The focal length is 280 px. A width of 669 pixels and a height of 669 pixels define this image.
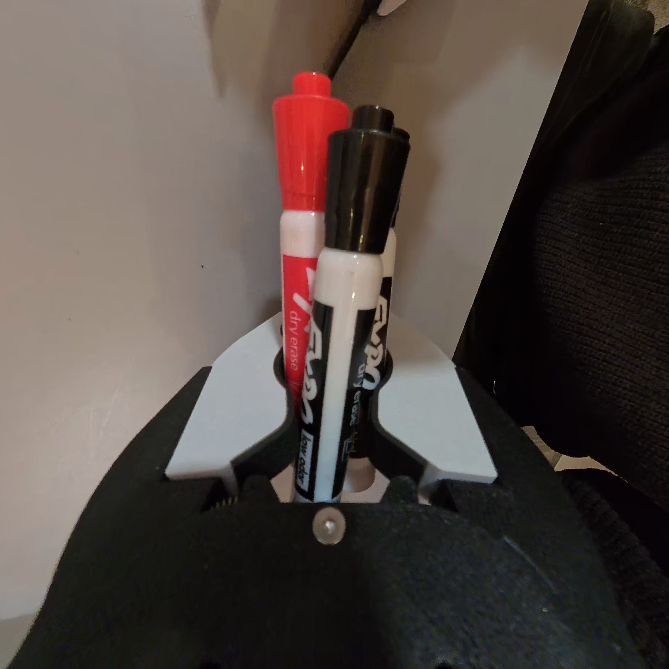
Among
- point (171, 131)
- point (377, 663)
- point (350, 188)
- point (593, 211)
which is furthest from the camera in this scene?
point (593, 211)

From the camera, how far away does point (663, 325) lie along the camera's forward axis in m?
0.18

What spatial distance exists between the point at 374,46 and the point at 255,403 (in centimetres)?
14.9

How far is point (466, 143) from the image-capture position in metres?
0.15

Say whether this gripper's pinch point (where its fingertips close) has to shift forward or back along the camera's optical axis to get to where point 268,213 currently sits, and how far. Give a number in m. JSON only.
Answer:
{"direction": "back", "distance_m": 0.019}

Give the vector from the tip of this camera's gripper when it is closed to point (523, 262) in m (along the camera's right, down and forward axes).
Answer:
(0.178, -0.058, 0.116)

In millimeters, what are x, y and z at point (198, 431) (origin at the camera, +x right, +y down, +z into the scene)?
(-35, 25, 72)

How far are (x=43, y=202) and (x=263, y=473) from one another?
0.12 m

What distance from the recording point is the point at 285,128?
6.6cm

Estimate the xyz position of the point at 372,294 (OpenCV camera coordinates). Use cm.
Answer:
(0.9, -1.0, 6.8)

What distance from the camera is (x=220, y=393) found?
0.08m

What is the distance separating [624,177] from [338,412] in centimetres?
28.6

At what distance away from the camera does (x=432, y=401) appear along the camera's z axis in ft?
0.26

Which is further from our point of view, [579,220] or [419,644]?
[579,220]

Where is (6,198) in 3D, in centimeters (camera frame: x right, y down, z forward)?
(-11.0, -4.5, 9.4)

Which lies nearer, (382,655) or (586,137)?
(382,655)

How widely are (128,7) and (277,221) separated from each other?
0.08 meters

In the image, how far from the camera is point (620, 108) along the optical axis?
0.744ft

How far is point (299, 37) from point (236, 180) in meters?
0.06

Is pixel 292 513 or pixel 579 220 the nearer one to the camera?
pixel 292 513

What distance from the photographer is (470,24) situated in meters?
0.13

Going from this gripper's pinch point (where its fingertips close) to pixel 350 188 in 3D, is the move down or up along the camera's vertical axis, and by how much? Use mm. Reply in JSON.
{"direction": "up", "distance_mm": 22}

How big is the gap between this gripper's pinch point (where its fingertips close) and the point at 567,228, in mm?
219

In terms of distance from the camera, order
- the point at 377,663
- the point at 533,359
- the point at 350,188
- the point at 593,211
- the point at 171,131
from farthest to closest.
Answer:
the point at 533,359 > the point at 593,211 > the point at 171,131 > the point at 350,188 > the point at 377,663

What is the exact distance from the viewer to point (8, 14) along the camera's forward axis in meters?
0.08

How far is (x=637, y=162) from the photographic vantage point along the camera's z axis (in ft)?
0.68
